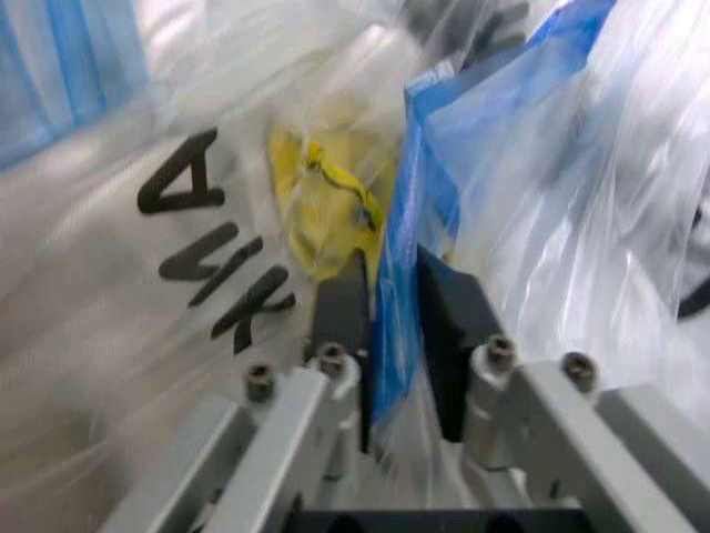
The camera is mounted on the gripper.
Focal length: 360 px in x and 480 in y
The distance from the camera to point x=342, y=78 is twenty-one centimetres.
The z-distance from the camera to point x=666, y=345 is twelve centimetres.
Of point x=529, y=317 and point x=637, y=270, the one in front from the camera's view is point x=637, y=270.
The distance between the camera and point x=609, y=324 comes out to thirteen centimetres.
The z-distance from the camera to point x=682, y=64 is fourteen centimetres.
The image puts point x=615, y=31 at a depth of fifteen centimetres.
